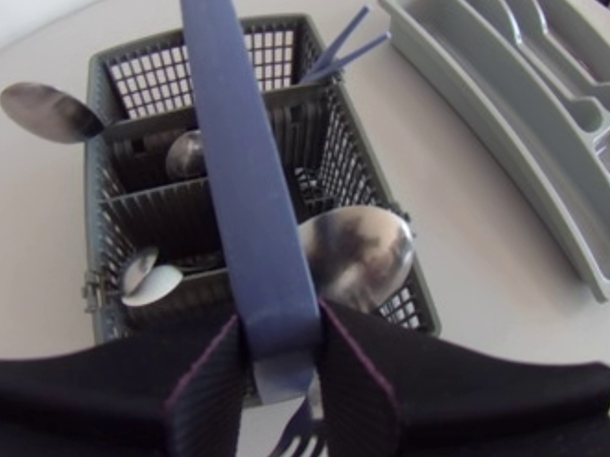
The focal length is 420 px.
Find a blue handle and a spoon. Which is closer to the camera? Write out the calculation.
Blue handle: at (275, 303), depth ~ 8.5 cm
Spoon: at (185, 153), depth ~ 25.1 cm
Compare the depths: 8.5 < 25.1
Closer to the camera: blue handle
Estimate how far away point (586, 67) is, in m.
0.414
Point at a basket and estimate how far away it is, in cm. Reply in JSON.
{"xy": [128, 155], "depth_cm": 24.9}
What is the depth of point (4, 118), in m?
0.368
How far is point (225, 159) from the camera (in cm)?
9.9
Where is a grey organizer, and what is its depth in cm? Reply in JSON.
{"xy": [492, 35], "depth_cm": 35.8}
